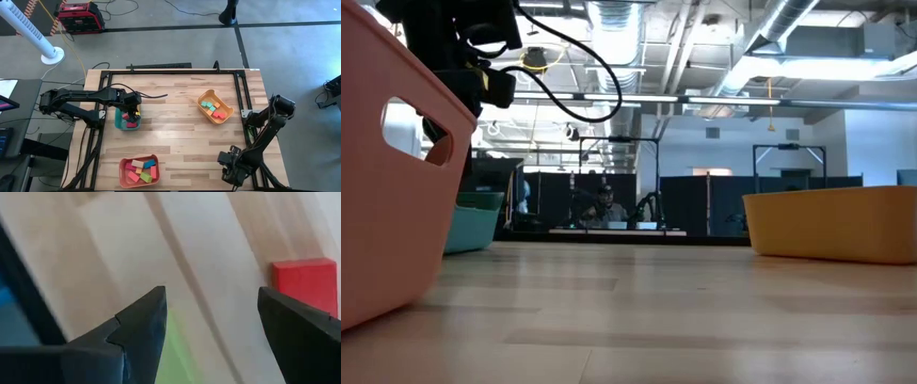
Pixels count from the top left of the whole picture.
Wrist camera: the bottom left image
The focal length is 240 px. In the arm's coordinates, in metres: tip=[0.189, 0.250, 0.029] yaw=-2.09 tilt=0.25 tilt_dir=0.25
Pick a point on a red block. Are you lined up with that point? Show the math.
Red block: at (306, 284)
Spot straight below the gripper: (223, 277)
Gap right in the picture ≈ 0.043 m
Gap up in the picture ≈ 0.001 m
Picture right, in the arm's axes = (cos(yaw), sin(yaw)) = (cos(-2.09), sin(-2.09)) = (-0.496, -0.868)
Picture up, in the arm's axes = (-sin(yaw), cos(yaw)) = (0.868, -0.496)
Move = gap right × picture right + gap up × picture up = 0.043 × (-0.496, -0.868) + 0.001 × (0.868, -0.496) = (-0.020, -0.038) m
Goal = tip + move = (0.189, 0.250) + (-0.020, -0.038) = (0.169, 0.212) m
Distance to move = √((-0.020)² + (-0.038)²) = 0.043 m
Lined up (within 0.02 m)? 0.043 ≥ 0.02, so no
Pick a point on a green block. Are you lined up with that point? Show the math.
Green block: at (170, 342)
Spot straight below the gripper: (223, 277)
Gap right in the picture ≈ -0.032 m
Gap up in the picture ≈ -0.043 m
Picture right, in the arm's axes = (cos(yaw), sin(yaw)) = (cos(-2.09), sin(-2.09)) = (-0.496, -0.868)
Picture up, in the arm's axes = (-sin(yaw), cos(yaw)) = (0.868, -0.496)
Move = gap right × picture right + gap up × picture up = -0.032 × (-0.496, -0.868) + (-0.043) × (0.868, -0.496) = (-0.021, 0.049) m
Goal = tip + move = (0.189, 0.250) + (-0.021, 0.049) = (0.168, 0.299) m
Distance to move = √((-0.021)² + 0.049²) = 0.053 m
Lined up (within 0.02 m)? 0.053 ≥ 0.02, so no
